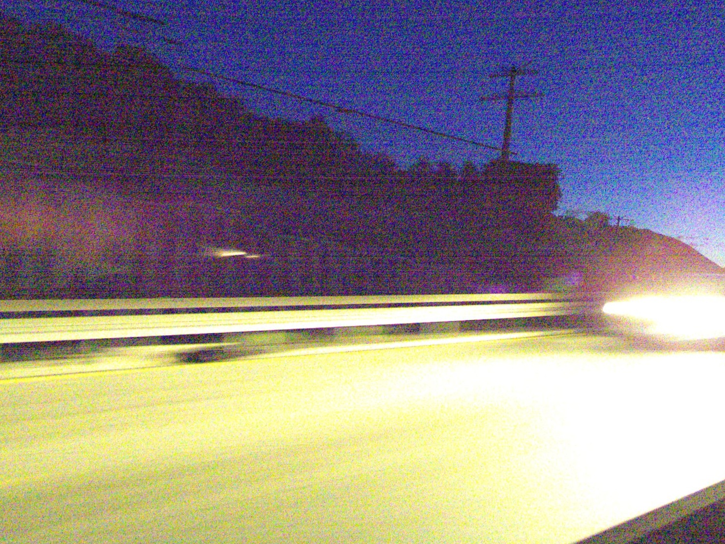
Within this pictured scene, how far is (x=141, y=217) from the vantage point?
48.6 metres

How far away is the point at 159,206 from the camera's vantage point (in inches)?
1917

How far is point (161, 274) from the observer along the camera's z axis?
48.8 meters

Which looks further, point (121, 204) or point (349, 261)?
point (349, 261)

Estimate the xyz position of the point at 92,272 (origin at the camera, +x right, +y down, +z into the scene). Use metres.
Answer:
(-24.59, -0.01, 45.44)

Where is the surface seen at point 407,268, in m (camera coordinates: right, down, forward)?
(6.08, -0.40, 64.43)

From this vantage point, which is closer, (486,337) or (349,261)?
(486,337)

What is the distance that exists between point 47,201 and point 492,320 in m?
46.1

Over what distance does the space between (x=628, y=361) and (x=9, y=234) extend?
4999 cm

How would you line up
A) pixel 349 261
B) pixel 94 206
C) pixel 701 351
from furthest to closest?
pixel 349 261
pixel 94 206
pixel 701 351

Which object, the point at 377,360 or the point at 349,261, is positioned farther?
the point at 349,261

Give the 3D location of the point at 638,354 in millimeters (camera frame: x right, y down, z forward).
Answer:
(5127, 1461, 8650)

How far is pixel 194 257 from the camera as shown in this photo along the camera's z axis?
166 ft

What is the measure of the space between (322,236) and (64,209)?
1022 inches

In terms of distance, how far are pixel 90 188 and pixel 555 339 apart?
4828cm

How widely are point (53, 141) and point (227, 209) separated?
83.8 feet

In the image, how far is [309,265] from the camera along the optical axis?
57.0 meters

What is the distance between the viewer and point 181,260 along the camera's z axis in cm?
4937

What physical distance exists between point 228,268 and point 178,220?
677 cm

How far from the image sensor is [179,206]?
49.9 meters

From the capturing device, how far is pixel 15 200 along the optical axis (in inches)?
1725

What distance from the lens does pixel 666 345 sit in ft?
31.8

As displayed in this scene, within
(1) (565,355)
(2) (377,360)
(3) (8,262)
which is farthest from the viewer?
(3) (8,262)
